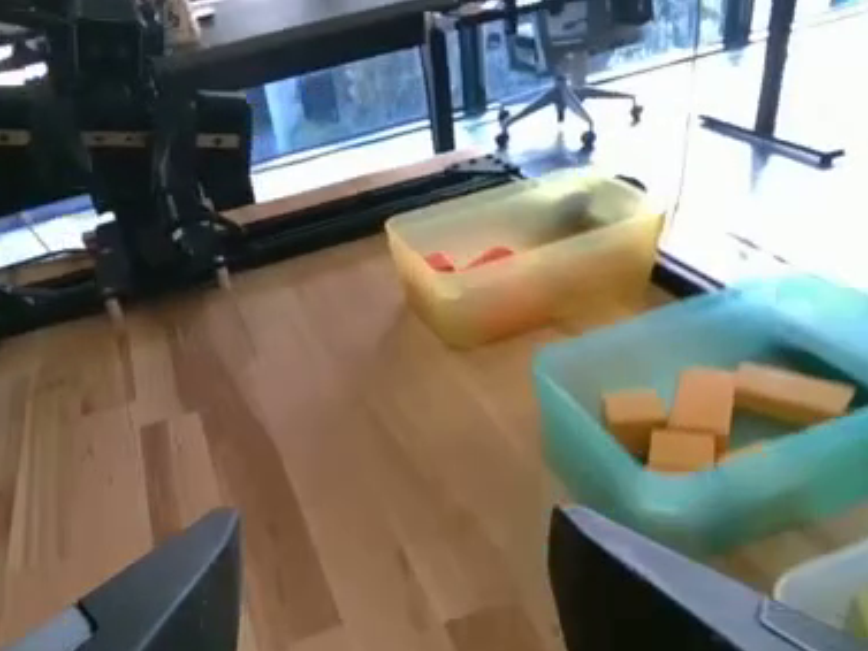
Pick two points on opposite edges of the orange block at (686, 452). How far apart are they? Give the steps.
True size ≈ 3.1 cm
Opposite edges: (650, 452), (714, 452)
Size in pixels = 714 − 650 = 64 px
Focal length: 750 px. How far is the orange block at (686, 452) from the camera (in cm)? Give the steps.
Distance = focal length × true size ÷ size in pixels = 750 × 3.1 ÷ 64 = 36.3 cm
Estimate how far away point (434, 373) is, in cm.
54.1
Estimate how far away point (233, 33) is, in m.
1.04
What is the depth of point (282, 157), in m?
3.52
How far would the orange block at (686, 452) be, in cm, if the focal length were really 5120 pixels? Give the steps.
Distance = focal length × true size ÷ size in pixels = 5120 × 3.1 ÷ 64 = 248.0 cm
